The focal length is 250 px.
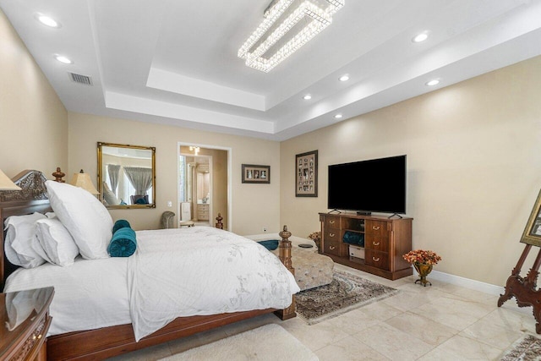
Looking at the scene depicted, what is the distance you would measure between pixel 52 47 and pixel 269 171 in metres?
4.69

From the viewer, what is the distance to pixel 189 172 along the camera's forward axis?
33.0ft

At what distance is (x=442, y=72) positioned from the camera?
9.73 ft

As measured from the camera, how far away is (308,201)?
5750 millimetres

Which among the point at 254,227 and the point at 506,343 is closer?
the point at 506,343

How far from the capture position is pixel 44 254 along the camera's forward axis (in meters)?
1.62

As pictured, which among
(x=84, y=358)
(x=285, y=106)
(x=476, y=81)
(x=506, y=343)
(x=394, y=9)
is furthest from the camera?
(x=285, y=106)

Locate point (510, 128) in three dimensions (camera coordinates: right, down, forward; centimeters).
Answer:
(275, -60, 283)

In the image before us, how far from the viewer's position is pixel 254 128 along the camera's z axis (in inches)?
219

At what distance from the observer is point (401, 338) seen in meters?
2.05

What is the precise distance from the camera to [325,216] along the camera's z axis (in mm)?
4594

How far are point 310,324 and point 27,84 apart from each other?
358 centimetres

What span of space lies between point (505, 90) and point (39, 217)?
485 cm

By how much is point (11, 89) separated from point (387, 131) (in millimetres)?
4624

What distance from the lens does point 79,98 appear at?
374 centimetres

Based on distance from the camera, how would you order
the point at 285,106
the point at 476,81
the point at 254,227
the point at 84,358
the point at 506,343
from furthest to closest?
the point at 254,227
the point at 285,106
the point at 476,81
the point at 506,343
the point at 84,358

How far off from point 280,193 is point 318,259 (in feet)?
11.8

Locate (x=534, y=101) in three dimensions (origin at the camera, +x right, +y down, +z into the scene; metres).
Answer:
(2.85, -0.85, 2.67)

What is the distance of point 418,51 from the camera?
2.82 m

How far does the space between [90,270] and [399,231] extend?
3584 mm

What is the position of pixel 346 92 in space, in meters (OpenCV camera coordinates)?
(1.22, -1.42, 4.00)

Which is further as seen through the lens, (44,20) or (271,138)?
(271,138)

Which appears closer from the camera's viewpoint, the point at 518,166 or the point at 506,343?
the point at 506,343
